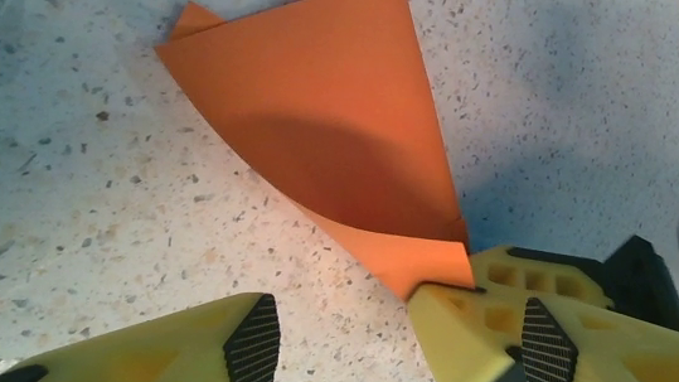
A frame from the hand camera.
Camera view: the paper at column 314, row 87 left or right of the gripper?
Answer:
Left!
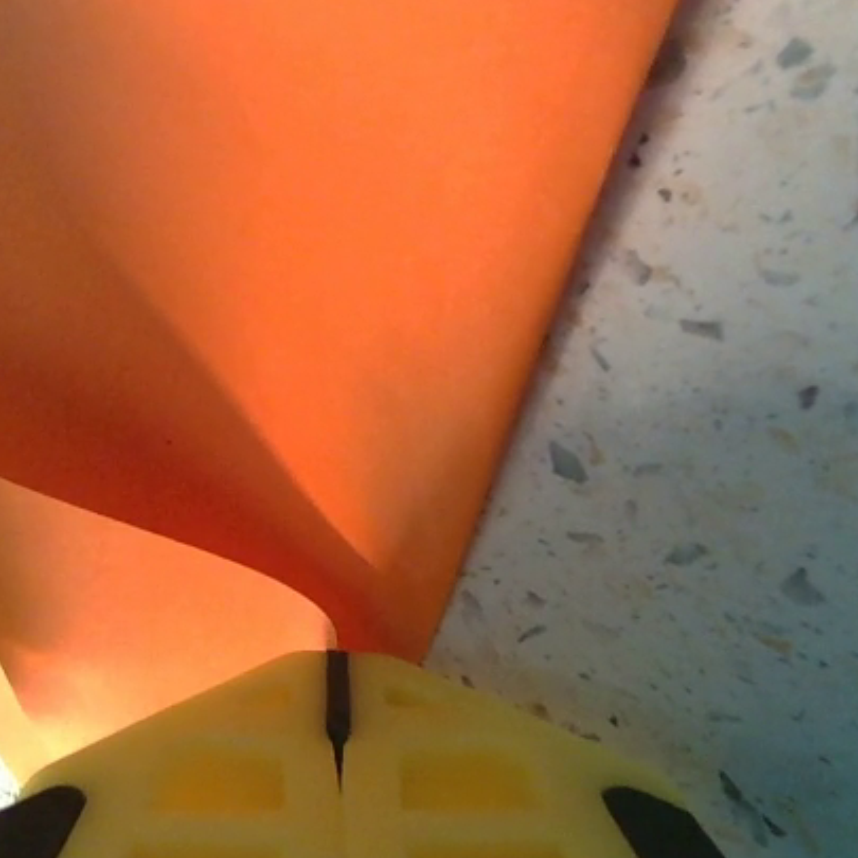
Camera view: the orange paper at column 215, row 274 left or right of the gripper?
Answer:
Left!
